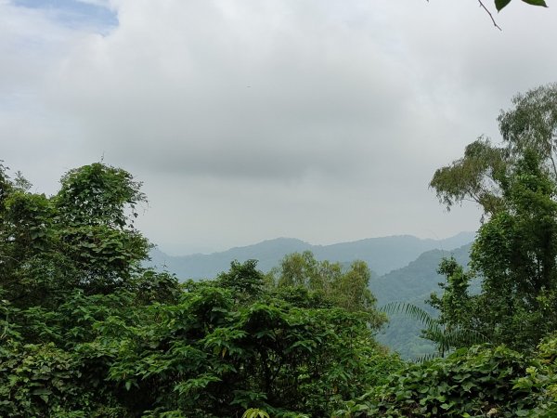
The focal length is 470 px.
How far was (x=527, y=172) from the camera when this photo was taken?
44.7 feet

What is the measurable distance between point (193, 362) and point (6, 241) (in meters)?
5.98

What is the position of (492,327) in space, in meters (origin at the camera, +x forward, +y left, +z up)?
(12.85, -5.85, -3.24)

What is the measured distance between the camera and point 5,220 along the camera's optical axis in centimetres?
880

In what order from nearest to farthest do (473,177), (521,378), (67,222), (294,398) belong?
(521,378)
(294,398)
(67,222)
(473,177)

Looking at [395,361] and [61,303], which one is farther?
[61,303]

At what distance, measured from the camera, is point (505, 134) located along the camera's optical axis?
81.5 ft

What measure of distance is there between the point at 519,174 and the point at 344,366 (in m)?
11.1

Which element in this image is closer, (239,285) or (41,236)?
(41,236)

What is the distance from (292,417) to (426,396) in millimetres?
1420

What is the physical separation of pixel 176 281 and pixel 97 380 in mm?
4538

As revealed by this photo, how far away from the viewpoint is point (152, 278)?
9750 mm

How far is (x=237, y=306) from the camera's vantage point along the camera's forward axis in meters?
6.22

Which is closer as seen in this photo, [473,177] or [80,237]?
[80,237]

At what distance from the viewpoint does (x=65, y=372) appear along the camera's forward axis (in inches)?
215

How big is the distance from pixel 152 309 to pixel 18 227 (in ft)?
16.0

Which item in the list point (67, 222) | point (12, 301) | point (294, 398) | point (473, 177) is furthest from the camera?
point (473, 177)

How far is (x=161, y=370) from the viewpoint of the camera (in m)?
4.58

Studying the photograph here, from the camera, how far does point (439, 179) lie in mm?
25125

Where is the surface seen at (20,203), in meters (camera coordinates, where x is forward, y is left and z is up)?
(8.55, 4.69, 0.09)

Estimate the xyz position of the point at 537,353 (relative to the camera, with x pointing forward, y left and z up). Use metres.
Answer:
(4.27, -2.36, -1.31)

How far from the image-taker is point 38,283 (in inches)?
330

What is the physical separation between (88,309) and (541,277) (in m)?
11.5
